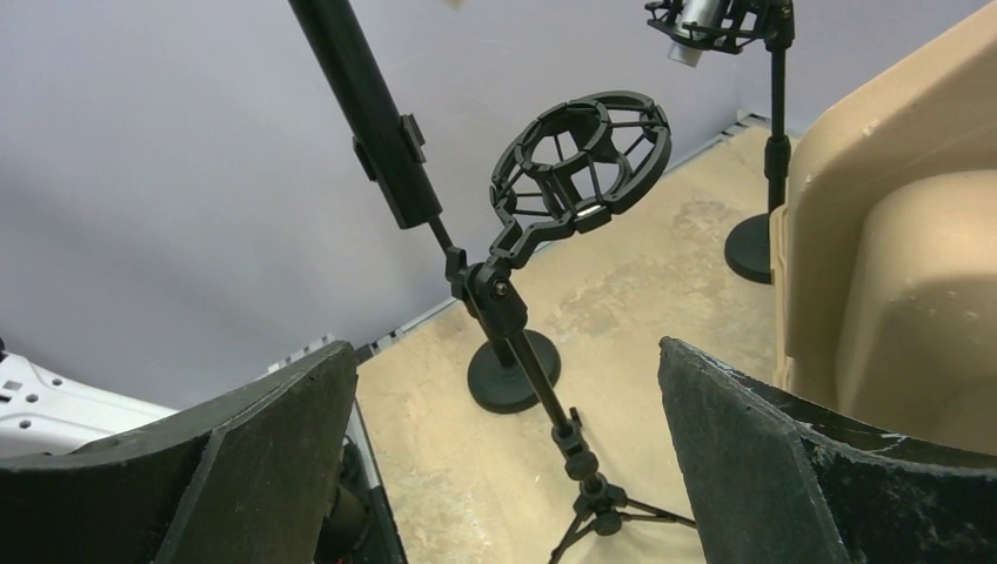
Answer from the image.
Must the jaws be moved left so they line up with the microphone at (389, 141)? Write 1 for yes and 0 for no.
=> 1
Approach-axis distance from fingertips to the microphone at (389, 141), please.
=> 23.1 centimetres along the approach axis.
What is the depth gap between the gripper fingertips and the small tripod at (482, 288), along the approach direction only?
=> 8.3 centimetres from the fingertips.
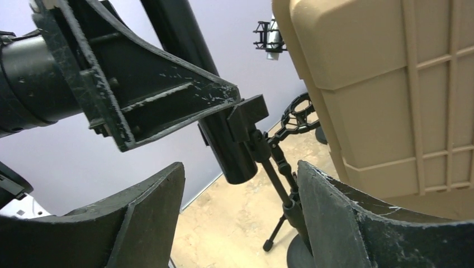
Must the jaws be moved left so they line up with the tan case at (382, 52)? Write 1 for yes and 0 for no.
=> 0
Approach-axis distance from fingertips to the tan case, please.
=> 4.9 centimetres along the approach axis.
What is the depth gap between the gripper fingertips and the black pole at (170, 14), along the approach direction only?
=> 9.4 centimetres from the fingertips.
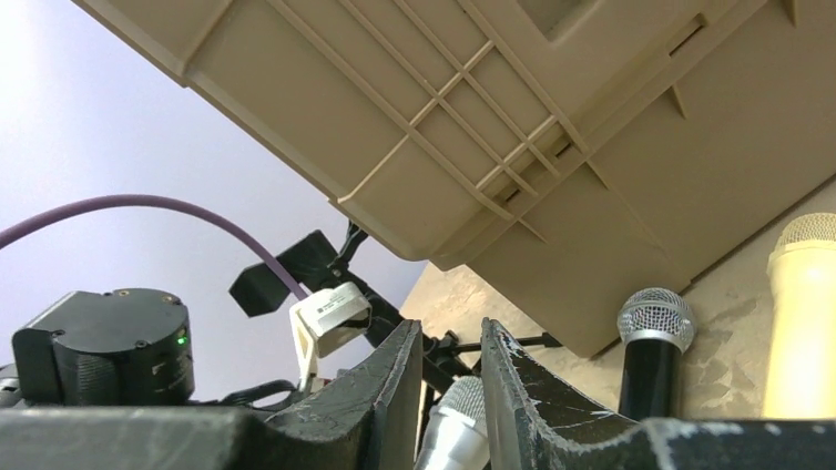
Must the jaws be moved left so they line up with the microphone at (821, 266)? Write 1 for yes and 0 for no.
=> 0
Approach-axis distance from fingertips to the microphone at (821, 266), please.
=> 9.5 centimetres along the approach axis.
